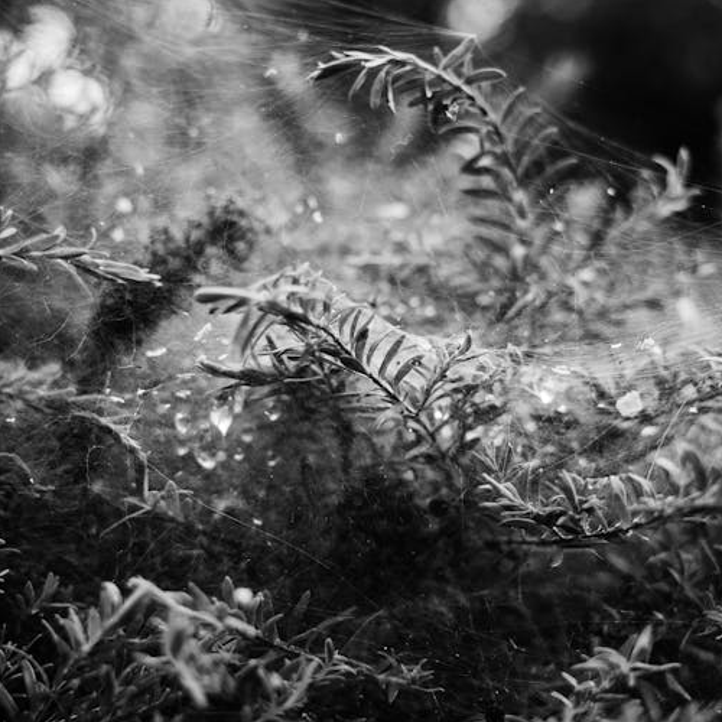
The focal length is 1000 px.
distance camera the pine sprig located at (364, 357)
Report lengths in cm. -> 35.3 cm
